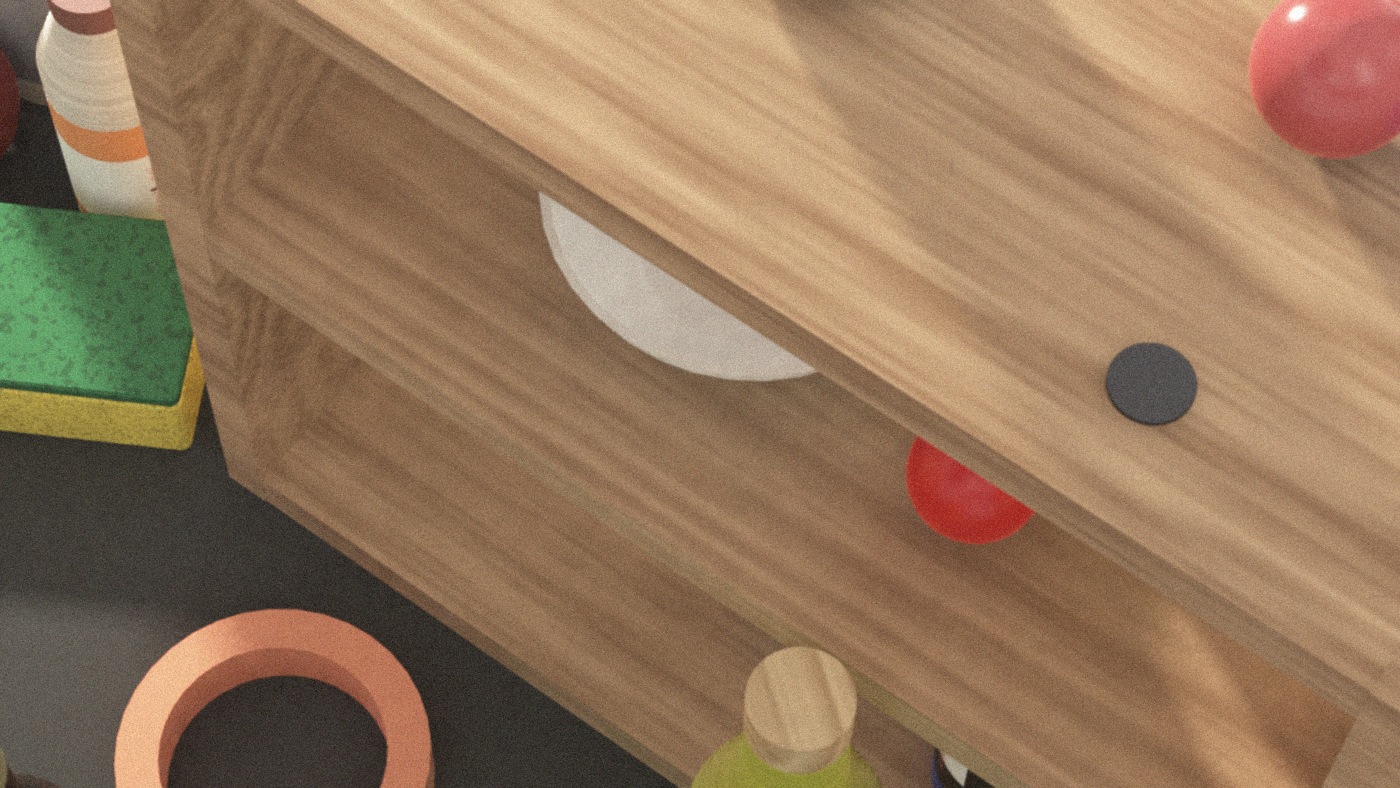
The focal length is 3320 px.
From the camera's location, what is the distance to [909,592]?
37.43 inches

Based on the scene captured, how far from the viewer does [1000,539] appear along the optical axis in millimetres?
944

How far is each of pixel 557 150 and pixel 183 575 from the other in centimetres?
38.9

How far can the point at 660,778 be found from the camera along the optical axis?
112.4cm

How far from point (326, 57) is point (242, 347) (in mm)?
116

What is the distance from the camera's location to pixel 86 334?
1.153m

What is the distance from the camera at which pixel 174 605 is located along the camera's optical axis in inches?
45.30

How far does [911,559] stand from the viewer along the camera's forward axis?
3.135 feet

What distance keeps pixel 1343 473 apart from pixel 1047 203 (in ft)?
0.322

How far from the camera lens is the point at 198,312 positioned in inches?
41.78

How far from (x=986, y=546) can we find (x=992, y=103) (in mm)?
177

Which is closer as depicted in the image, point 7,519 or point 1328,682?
point 1328,682

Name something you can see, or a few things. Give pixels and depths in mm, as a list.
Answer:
- ball (1329, 75): 784 mm

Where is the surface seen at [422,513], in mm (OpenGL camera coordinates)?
(-96, -41, -1150)

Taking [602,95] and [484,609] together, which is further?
[484,609]

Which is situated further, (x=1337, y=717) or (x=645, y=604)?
(x=645, y=604)

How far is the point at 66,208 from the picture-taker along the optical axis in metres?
1.223

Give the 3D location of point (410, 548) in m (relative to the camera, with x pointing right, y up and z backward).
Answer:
(-0.100, -0.053, -1.144)
